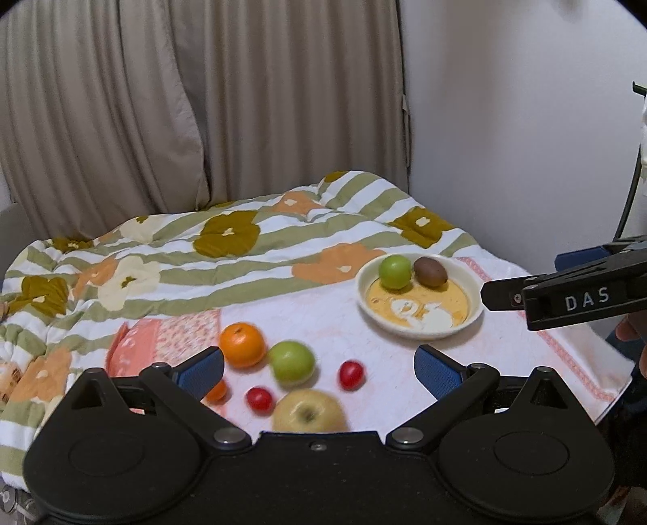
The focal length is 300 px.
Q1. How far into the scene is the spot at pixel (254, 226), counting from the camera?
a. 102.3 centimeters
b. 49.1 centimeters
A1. a. 102.3 centimeters

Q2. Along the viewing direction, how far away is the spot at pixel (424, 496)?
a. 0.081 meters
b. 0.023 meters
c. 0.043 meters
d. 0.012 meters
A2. c. 0.043 meters

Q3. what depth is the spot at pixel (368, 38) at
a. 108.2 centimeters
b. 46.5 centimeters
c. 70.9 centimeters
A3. a. 108.2 centimeters

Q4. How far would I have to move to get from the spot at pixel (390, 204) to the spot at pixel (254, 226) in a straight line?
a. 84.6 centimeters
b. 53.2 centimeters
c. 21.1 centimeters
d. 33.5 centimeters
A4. b. 53.2 centimeters

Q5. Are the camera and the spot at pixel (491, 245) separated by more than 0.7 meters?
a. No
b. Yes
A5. b. Yes

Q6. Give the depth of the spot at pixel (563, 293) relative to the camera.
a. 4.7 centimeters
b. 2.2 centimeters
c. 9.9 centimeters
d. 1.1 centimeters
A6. c. 9.9 centimeters

